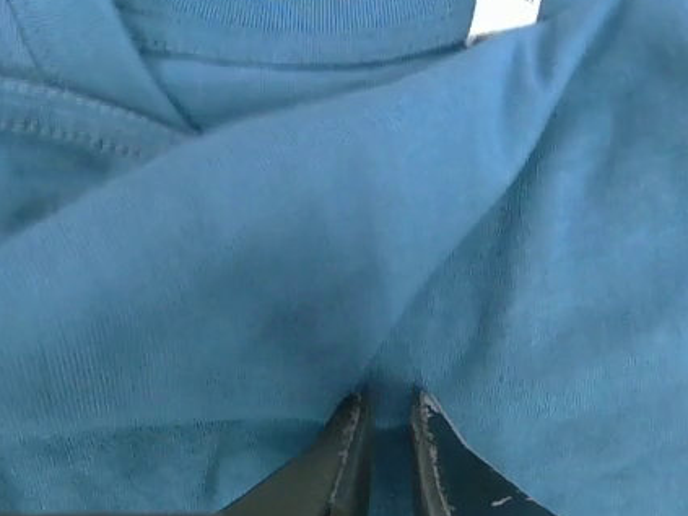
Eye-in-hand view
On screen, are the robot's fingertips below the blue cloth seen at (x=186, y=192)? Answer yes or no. Yes
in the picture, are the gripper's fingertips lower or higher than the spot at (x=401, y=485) Higher
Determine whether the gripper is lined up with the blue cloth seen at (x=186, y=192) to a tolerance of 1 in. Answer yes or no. No
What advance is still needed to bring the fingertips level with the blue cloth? 0.4 in
